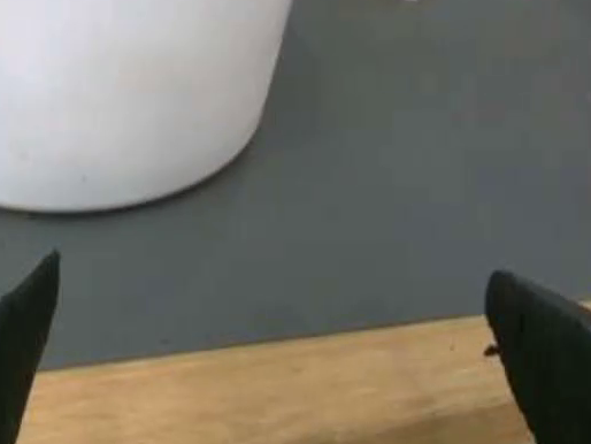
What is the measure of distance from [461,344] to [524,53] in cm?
26.9

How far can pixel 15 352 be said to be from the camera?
0.100 meters

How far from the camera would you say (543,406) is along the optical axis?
0.377ft

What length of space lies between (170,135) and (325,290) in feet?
0.237

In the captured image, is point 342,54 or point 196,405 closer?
point 196,405

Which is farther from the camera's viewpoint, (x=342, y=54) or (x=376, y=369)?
(x=342, y=54)

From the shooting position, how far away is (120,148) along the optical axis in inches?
7.77

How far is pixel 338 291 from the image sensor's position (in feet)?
0.698

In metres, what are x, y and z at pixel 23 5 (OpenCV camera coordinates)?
(-0.078, -0.047, 0.157)

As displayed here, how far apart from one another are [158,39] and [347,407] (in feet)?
0.351

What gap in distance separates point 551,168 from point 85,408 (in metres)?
0.257

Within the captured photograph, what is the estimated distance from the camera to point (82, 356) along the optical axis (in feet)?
0.551

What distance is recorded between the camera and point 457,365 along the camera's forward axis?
0.651 feet

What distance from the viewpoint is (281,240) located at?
0.744ft

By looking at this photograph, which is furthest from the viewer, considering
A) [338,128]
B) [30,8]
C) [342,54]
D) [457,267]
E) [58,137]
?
[342,54]

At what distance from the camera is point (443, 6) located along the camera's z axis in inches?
18.41

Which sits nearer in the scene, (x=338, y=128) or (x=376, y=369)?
(x=376, y=369)

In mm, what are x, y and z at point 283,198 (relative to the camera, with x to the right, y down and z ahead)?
(-6, -7, 247)

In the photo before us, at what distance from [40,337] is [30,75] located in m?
0.084

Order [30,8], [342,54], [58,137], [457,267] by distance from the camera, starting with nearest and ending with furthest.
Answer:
[30,8], [58,137], [457,267], [342,54]

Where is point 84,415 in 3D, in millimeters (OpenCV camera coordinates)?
(-61, 42, 153)

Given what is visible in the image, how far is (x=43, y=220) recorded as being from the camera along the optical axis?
205mm

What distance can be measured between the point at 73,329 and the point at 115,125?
5.5 cm
